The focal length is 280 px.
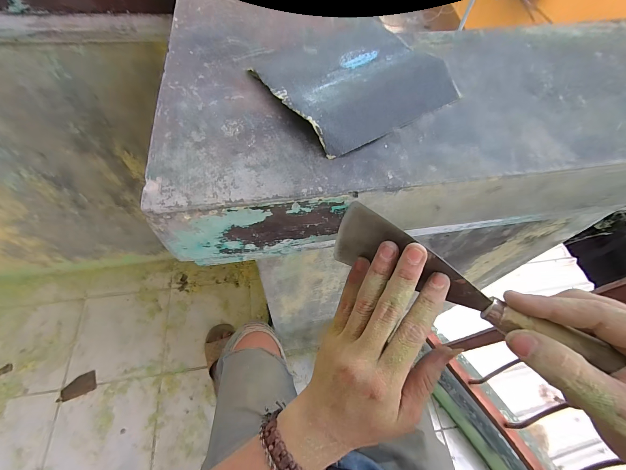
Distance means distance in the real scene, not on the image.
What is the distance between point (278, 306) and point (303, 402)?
12.35 inches

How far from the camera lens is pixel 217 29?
0.280 m

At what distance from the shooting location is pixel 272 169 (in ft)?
0.636

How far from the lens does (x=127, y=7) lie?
1.414 ft

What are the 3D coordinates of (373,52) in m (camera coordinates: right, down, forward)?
(0.055, -0.167, 0.257)

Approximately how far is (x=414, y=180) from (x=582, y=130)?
168 mm

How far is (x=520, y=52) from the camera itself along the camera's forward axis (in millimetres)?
295

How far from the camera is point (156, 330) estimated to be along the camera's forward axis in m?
1.006

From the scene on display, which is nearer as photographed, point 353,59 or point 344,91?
point 344,91

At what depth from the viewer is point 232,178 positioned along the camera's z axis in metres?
0.188

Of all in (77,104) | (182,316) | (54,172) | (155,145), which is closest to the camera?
(155,145)

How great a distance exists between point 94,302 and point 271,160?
46.40 inches

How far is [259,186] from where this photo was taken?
0.186 meters

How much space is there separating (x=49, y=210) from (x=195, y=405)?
2.421 ft

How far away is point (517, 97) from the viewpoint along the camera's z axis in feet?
0.829

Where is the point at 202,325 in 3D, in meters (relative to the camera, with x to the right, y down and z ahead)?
(-0.400, 0.325, 1.010)

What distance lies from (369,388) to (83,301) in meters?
1.220

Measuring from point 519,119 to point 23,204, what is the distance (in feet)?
3.631

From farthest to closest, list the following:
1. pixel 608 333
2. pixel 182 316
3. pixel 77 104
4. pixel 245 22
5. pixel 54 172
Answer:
pixel 182 316
pixel 54 172
pixel 77 104
pixel 245 22
pixel 608 333

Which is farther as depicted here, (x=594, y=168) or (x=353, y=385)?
(x=594, y=168)

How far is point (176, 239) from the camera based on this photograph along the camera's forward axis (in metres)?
0.200

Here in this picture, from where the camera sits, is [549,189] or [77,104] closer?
[549,189]

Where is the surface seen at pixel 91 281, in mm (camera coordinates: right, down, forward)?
(-833, 176, 1053)
